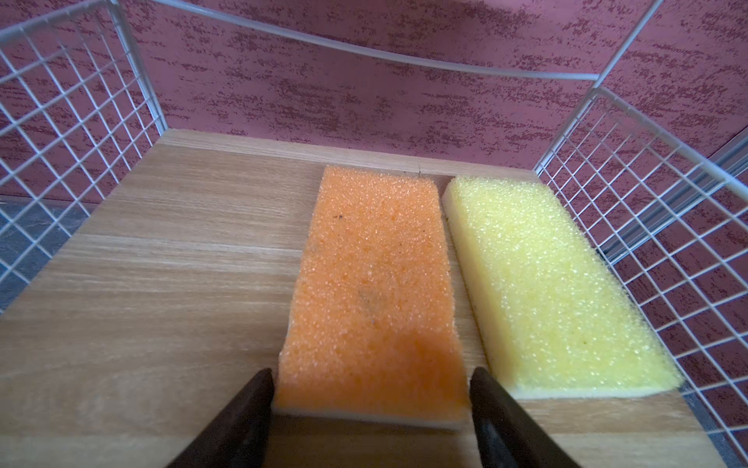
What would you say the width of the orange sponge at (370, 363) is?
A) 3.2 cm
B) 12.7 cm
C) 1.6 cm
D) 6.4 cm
D

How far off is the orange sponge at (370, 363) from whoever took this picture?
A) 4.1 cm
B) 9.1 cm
B

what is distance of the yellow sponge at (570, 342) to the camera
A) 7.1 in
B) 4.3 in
B

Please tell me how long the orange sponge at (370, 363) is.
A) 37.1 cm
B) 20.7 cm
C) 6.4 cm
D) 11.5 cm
D

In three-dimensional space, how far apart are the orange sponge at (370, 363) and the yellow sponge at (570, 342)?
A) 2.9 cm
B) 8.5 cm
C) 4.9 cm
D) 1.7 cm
B

